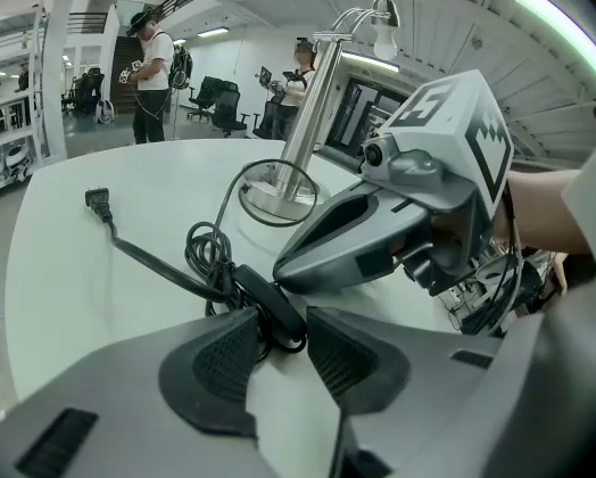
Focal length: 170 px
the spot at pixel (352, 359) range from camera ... 2.8 inches
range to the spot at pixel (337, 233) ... 4.2 inches
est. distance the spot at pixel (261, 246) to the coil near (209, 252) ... 2.2 inches
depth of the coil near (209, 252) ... 5.6 inches
